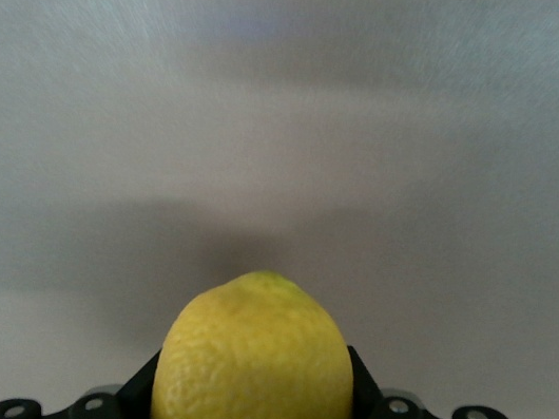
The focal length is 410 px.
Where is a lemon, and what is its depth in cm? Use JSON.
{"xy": [252, 387], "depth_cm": 9.9}
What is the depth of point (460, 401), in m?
0.24
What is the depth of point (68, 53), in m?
0.15
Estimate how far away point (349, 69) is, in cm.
16.2
